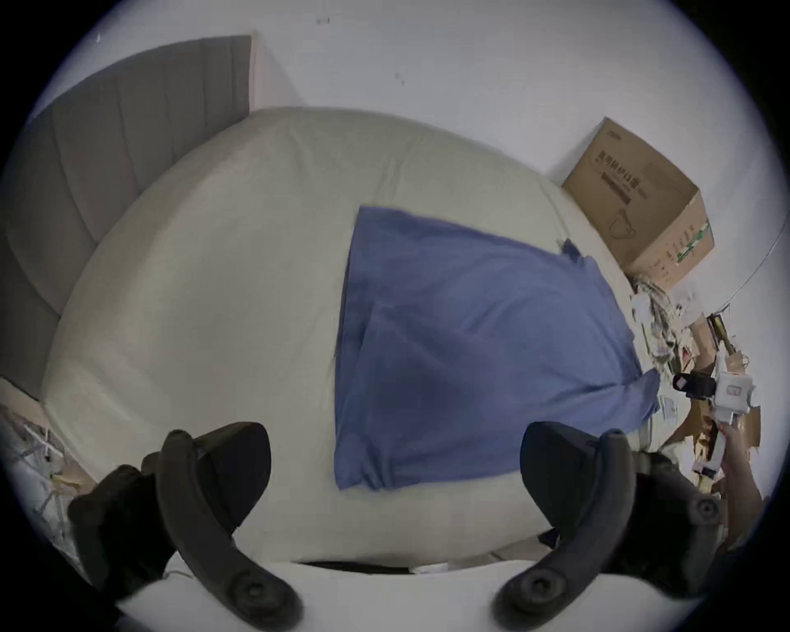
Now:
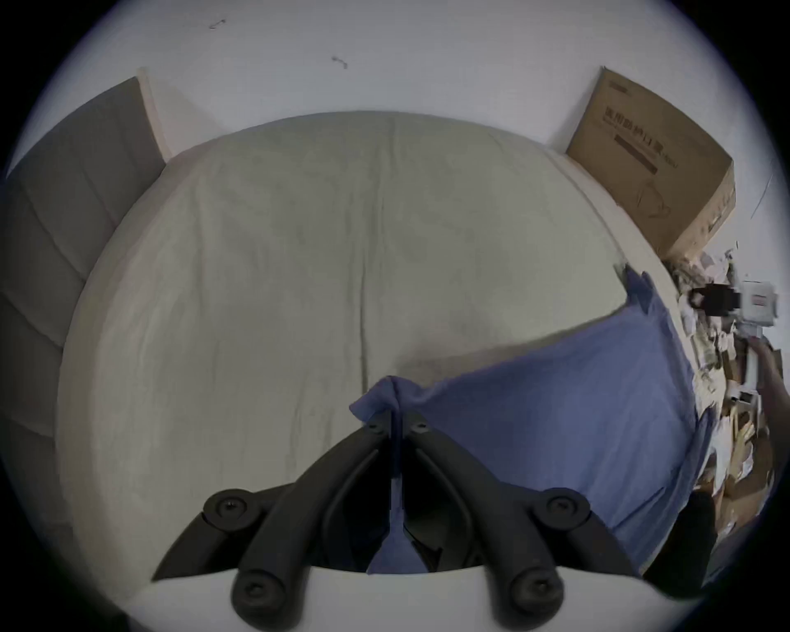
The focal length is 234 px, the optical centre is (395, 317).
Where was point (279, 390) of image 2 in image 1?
[341, 205]
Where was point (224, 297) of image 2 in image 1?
[316, 175]
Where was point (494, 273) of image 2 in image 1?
[458, 204]
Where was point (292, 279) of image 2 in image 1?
[356, 177]
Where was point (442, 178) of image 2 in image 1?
[445, 166]
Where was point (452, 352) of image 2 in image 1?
[426, 217]
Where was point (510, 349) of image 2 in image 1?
[457, 227]
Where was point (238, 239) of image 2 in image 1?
[325, 159]
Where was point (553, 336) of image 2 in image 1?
[486, 235]
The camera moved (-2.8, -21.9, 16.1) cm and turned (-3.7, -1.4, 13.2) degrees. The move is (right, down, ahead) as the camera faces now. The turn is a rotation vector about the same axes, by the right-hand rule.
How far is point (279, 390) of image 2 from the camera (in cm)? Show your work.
In image 1: (341, 205)
Lens distortion: too large to triangulate
Depth ≈ 15.1 cm
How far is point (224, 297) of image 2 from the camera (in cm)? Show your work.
In image 1: (316, 175)
Lens distortion: too large to triangulate
Depth ≈ 18.2 cm
